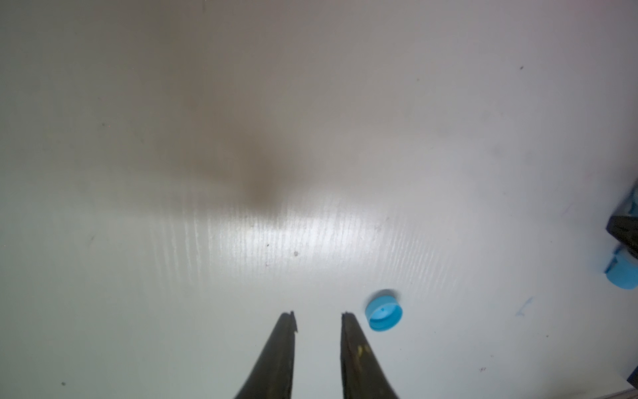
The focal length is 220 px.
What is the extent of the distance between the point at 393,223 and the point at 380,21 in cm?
9.5

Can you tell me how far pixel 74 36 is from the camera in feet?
0.25

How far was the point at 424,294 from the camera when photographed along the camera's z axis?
16.8 cm

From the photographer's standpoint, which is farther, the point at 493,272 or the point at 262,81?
the point at 493,272

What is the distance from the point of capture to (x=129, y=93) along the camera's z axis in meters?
0.08

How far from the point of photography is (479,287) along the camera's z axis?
17.8 cm

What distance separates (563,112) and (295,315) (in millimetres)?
198

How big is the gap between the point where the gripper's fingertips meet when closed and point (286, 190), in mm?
59

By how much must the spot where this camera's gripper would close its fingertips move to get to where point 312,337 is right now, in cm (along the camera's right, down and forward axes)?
(-0.4, 4.4, 6.6)

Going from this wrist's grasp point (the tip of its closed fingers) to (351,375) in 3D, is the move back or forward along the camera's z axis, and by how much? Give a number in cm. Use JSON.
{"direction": "back", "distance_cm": 3.0}

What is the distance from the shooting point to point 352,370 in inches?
2.57

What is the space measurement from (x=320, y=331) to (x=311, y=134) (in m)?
0.13

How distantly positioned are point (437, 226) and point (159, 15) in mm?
166

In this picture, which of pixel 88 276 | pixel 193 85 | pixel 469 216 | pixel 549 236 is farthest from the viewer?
pixel 549 236

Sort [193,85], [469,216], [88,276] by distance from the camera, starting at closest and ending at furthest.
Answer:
1. [193,85]
2. [88,276]
3. [469,216]

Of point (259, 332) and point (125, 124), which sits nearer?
point (125, 124)

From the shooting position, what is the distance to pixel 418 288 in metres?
0.16

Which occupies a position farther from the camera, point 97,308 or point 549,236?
point 549,236

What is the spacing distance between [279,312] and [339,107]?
12.1 cm

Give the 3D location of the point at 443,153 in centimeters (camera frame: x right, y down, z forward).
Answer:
(6.9, -2.3, 12.3)

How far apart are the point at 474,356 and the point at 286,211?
9.76 inches

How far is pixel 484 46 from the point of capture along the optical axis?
0.342 feet

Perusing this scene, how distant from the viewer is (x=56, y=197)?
9.3cm

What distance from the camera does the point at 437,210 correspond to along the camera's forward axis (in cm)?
13.8

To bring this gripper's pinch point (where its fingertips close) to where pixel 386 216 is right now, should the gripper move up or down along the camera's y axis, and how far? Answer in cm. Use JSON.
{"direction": "up", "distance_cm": 4.0}

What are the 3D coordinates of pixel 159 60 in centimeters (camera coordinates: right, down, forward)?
(-5.9, -4.8, 8.2)

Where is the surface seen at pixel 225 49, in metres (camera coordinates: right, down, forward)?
(-0.035, -0.053, 0.085)
